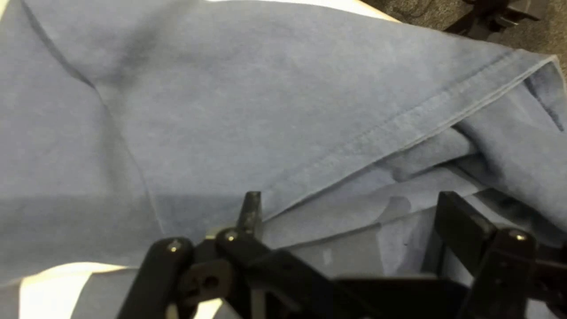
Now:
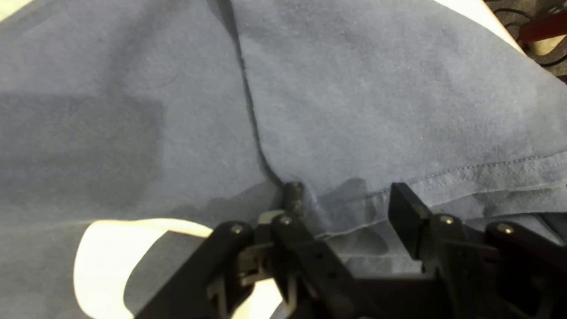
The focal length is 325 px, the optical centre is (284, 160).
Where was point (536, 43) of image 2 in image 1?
out of view
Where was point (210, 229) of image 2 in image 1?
[125, 263]
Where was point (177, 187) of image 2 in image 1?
[86, 234]
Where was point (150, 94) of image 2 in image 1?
[40, 162]
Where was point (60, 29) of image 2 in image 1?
out of view
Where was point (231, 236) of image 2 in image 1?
on the gripper
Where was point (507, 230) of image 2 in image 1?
on the gripper
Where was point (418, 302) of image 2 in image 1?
on the gripper
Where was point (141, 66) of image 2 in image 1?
[26, 141]
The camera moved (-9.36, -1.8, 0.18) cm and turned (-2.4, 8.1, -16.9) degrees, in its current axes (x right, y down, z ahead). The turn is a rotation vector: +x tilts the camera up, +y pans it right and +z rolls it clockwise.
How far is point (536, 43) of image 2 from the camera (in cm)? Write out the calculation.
Match in image 1: out of view, so can't triangulate
Estimated depth ~ 105.2 cm
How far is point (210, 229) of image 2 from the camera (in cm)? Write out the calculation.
Match in image 1: (125, 263)
Lens distortion: small
With the camera's turn undone = (125, 263) rotated by (2.4, -8.1, 16.9) degrees = (42, 195)
Shift in x = 42 - 210 = -168 px
Pixels from centre = 42 - 284 = -242 px
Depth = (focal length * move right - pixels from centre * move ahead) / shift = (325 * (-9.36) - (-242) * 0.18) / (-168) = (-3042 - (-43.56)) / (-168) = -2998.44 / (-168) = 17.8 cm
